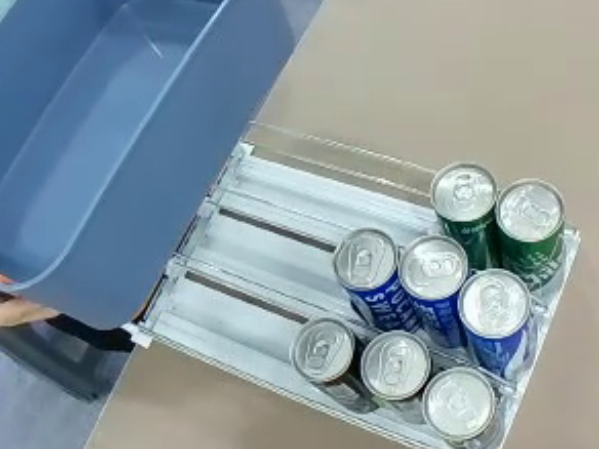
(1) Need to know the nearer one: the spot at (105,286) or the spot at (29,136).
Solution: The spot at (105,286)
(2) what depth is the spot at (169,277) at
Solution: About 75.3 centimetres
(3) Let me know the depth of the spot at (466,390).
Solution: About 49.9 centimetres
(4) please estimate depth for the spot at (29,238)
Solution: About 61.8 centimetres
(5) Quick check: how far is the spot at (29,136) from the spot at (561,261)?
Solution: About 49.8 centimetres
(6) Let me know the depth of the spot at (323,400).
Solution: About 65.3 centimetres
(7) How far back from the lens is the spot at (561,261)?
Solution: About 62.7 centimetres
